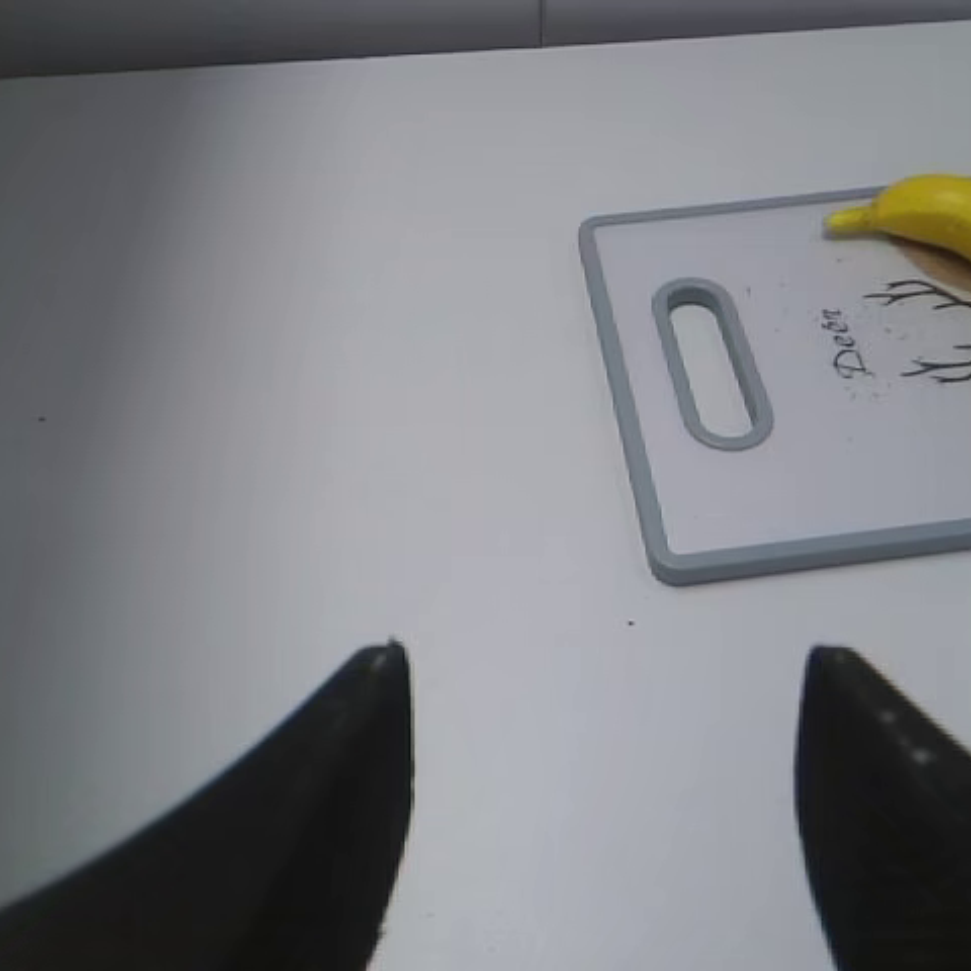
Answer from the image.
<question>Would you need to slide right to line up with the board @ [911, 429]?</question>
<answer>yes</answer>
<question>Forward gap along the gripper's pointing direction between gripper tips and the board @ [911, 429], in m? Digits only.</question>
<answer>0.310</answer>
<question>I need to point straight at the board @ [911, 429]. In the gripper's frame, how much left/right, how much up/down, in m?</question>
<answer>right: 0.138, then down: 0.068</answer>
